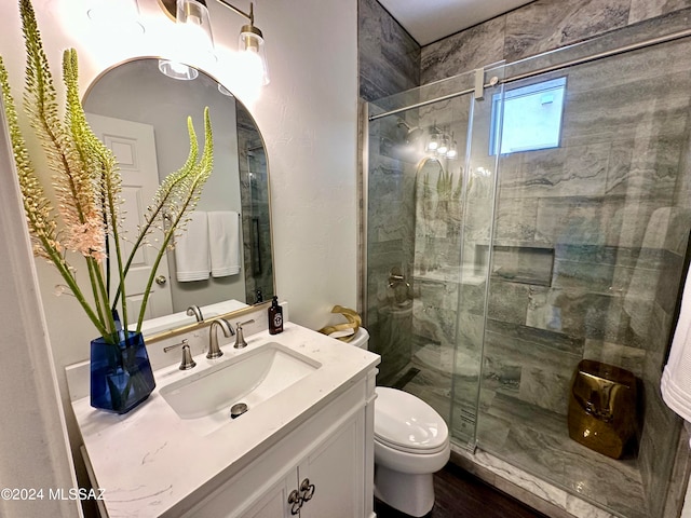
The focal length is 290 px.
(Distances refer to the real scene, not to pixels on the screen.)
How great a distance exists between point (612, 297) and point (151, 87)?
7.85 feet

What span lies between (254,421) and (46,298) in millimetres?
633

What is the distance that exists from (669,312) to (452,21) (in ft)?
6.54

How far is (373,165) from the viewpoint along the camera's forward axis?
182cm

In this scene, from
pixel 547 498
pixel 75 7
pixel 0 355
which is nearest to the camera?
pixel 0 355

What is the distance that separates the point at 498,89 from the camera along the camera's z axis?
1555 millimetres

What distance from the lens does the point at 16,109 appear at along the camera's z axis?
2.23 ft

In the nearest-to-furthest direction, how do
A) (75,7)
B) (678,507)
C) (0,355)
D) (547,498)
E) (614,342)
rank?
(0,355) → (75,7) → (678,507) → (547,498) → (614,342)

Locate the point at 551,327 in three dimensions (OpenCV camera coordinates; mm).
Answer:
(1325, 442, 1838)

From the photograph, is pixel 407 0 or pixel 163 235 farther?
pixel 407 0

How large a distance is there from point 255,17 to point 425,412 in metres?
1.87

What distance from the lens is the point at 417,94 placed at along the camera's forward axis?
181 centimetres

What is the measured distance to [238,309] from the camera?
1175 mm

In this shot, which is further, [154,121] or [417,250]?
[417,250]

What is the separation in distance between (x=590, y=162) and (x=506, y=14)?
1.03m

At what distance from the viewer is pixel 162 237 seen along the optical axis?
941 mm

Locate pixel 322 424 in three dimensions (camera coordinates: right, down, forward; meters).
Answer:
(-0.07, 0.48, 0.83)

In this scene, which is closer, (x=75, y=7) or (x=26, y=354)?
(x=26, y=354)

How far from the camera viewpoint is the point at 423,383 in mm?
2119

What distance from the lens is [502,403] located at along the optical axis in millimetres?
1978

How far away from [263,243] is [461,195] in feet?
4.23

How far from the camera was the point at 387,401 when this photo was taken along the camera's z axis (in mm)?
1457

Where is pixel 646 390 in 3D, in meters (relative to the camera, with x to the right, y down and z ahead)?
(1.55, 0.68, 1.47)
